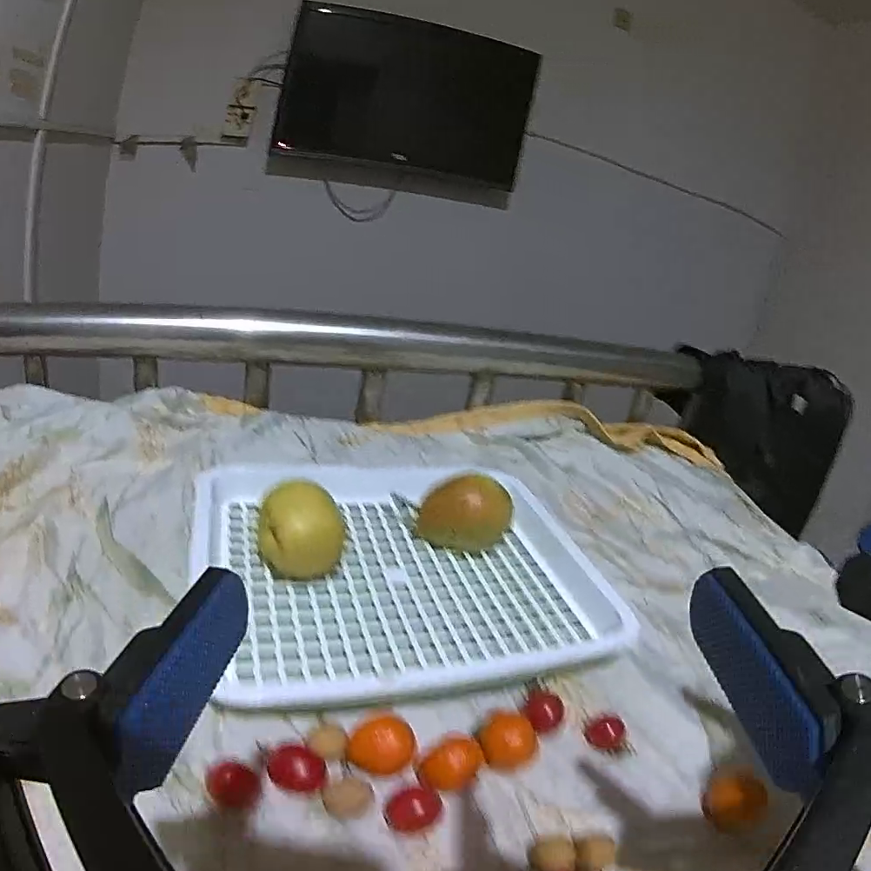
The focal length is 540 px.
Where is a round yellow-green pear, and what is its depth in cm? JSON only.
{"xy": [301, 528], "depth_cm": 35.4}
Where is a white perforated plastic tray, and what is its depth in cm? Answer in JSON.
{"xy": [588, 621], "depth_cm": 40.6}
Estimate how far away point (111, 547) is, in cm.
34.8
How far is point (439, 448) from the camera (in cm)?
63.3
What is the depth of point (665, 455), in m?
0.732
